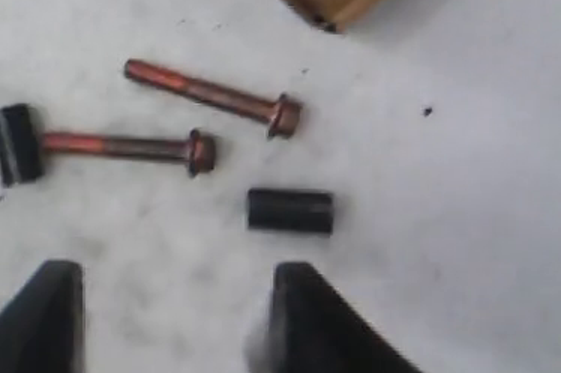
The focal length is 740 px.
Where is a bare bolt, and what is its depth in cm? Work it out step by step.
Position in the image: (210, 95)
Edge pixels: (132, 81), (299, 121)
Span in the image = √((299 - 132)² + (121 - 81)²) = 172 px
Real span ≈ 7.1 cm
Distance from the camera = focal length × real span / span in the image = 740 × 7.1 / 172 = 30.5 cm
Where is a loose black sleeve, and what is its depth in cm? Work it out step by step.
Position in the image: (288, 210)
Edge pixels: (247, 207), (333, 212)
Span in the image = √((333 - 247)² + (212 - 207)²) = 86 px
Real span ≈ 3.3 cm
Distance from the camera = focal length × real span / span in the image = 740 × 3.3 / 86 = 28.4 cm
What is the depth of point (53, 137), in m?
0.31
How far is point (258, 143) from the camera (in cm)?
30.7
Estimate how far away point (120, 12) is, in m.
0.31
